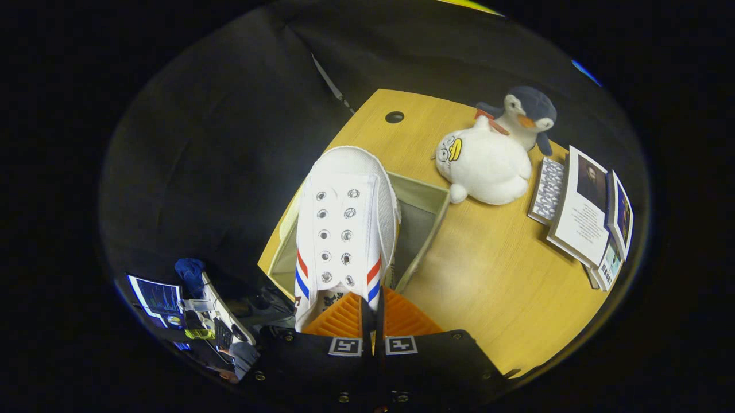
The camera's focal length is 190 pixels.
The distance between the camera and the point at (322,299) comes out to 12.3 cm.
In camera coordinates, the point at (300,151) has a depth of 84.8 cm.
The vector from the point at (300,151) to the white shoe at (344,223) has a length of 88.3 cm.
